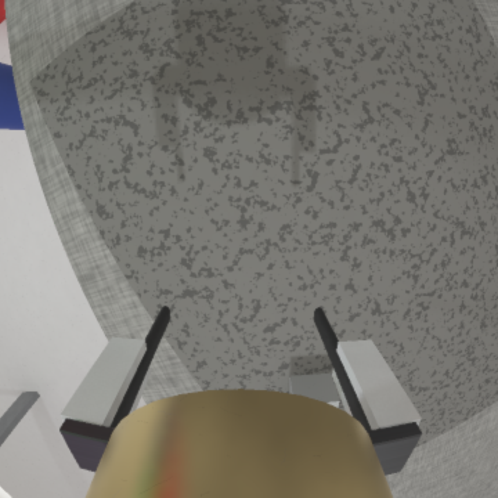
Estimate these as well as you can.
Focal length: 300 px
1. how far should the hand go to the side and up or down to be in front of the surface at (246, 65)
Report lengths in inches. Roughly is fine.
0 to the right and 6 up
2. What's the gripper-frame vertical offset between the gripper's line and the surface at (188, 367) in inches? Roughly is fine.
4 down
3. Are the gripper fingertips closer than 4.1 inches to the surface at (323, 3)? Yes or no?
No
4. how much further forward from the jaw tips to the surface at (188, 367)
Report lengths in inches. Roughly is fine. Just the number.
4
